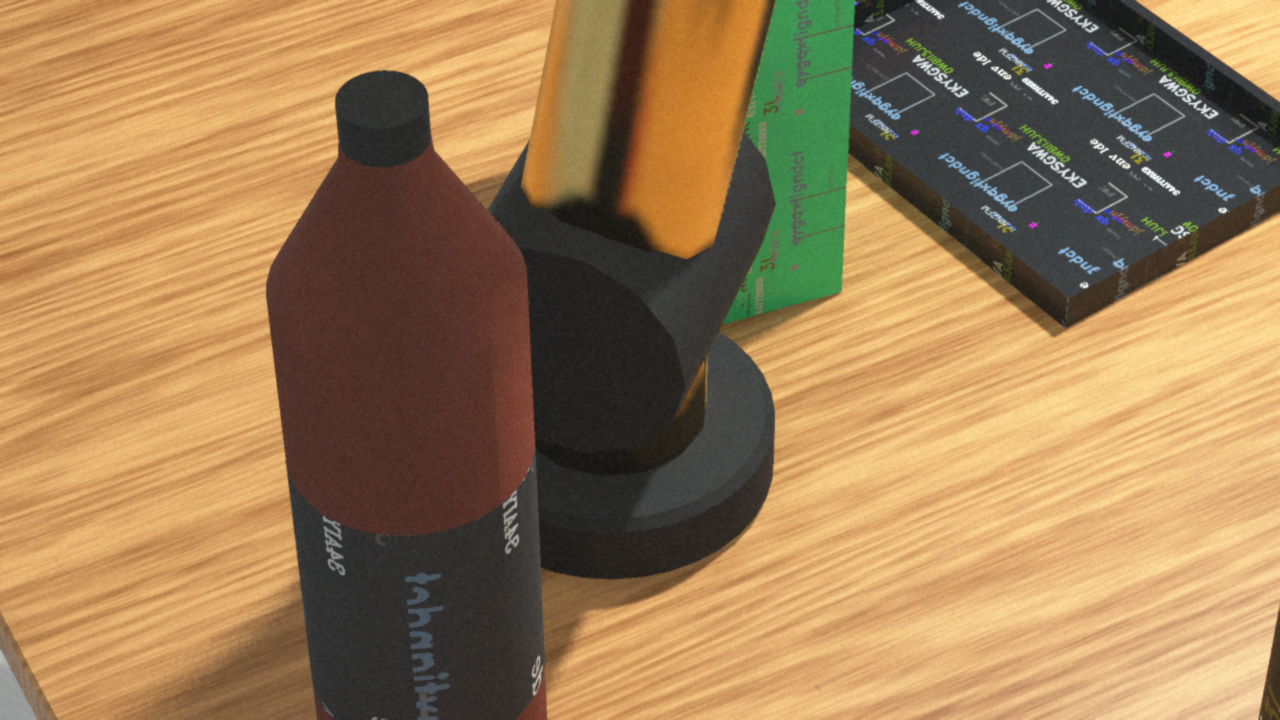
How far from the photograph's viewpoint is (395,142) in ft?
3.370

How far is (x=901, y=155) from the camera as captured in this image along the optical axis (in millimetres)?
1468

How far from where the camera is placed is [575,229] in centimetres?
120.9

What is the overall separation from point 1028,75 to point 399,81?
1.839 feet

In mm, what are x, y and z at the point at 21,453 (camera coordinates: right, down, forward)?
(-260, 39, 1359)

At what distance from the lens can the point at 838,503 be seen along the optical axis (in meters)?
1.333

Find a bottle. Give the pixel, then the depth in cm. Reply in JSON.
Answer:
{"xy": [409, 429], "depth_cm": 107.3}

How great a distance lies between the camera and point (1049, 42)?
1.552 meters

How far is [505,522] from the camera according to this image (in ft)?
3.696

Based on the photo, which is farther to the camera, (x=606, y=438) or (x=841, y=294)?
(x=841, y=294)

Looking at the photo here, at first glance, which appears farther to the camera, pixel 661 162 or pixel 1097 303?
pixel 1097 303

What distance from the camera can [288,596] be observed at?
4.260ft

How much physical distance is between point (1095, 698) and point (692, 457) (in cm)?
18.7

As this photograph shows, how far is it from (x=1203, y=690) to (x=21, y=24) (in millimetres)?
676

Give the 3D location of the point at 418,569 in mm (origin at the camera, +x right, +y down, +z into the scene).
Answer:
(-77, 73, 1120)

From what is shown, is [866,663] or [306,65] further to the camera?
[306,65]

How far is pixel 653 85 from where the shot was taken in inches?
45.33

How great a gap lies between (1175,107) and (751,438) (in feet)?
1.069
